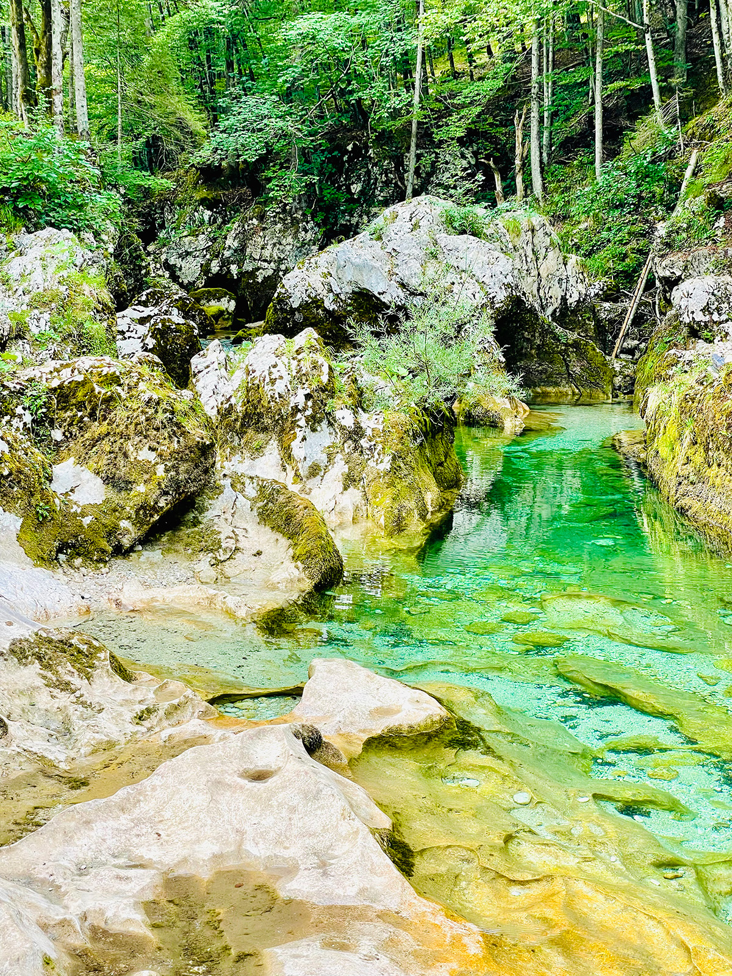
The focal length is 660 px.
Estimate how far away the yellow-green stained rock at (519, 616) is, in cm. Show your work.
Edge pixels: (503, 614), (536, 619)
Physical size ≈ 33.7 cm
Size in the image = √((536 − 503)² + (619 − 614)²) = 33 px
Depth = focal length × physical size ÷ size in the image = 660 × 33.7 ÷ 33 = 674.0 cm
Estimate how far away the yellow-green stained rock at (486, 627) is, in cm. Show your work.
Edge pixels: (464, 627), (504, 627)
Physical size ≈ 38.7 cm
Size in the image = 504 − 464 = 40 px
Depth = focal length × physical size ÷ size in the image = 660 × 38.7 ÷ 40 = 638.6 cm
